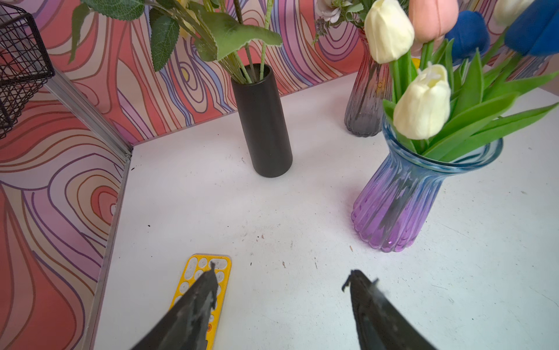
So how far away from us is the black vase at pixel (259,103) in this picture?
Approximately 0.322 meters.
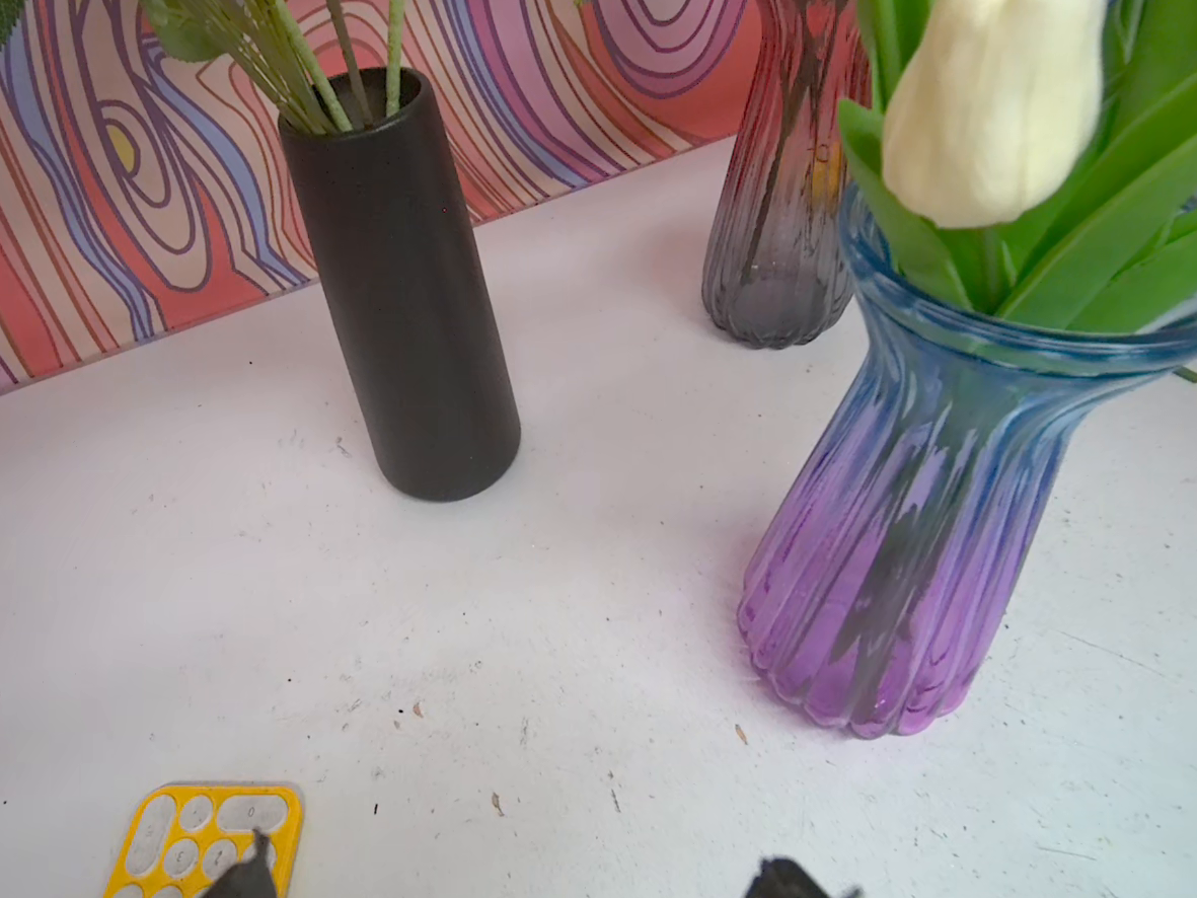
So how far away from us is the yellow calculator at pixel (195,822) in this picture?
Approximately 0.332 meters.
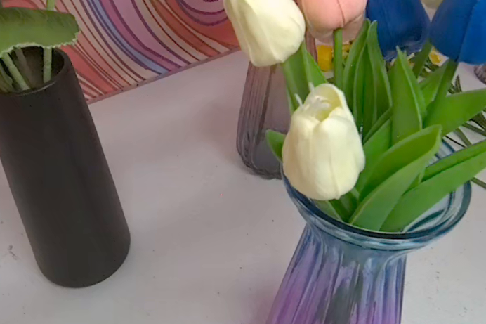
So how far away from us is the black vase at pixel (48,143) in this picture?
Approximately 0.366 meters.
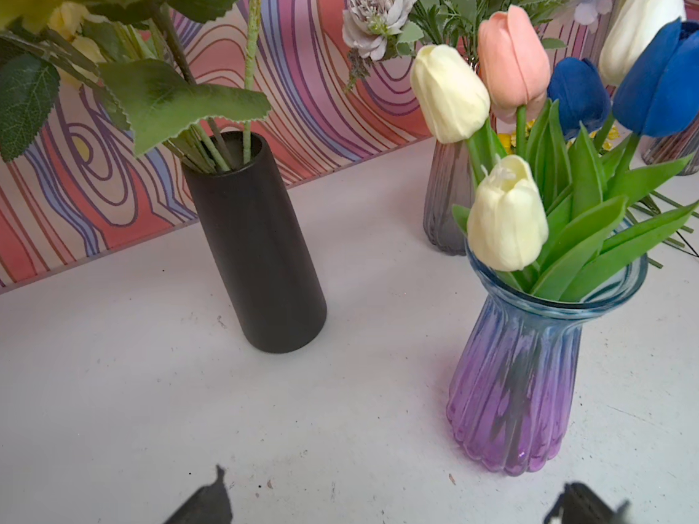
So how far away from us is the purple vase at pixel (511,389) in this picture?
Approximately 0.291 meters.
